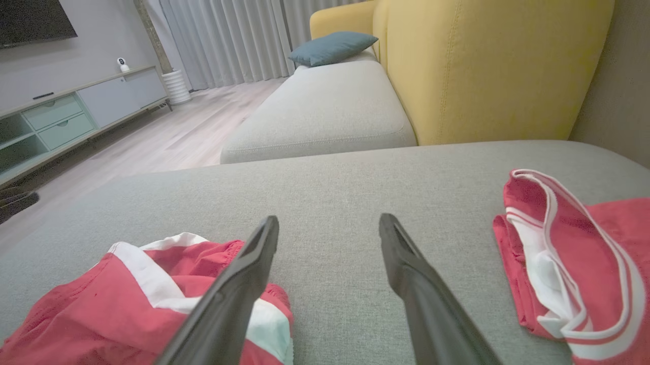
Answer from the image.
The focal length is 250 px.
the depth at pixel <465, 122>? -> 530 mm
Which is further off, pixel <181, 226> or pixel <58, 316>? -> pixel <181, 226>
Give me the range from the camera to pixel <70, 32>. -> 2032 mm
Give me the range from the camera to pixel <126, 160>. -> 1769 mm
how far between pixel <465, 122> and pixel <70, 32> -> 3228 mm
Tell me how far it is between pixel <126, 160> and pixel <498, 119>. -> 2195 mm
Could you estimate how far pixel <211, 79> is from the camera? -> 3744 mm
